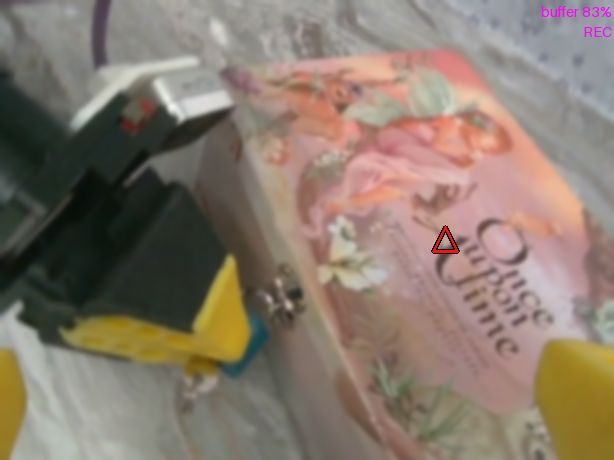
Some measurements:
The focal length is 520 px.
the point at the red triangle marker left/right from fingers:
8.1 cm right.
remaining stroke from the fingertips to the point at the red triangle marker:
14.0 cm.
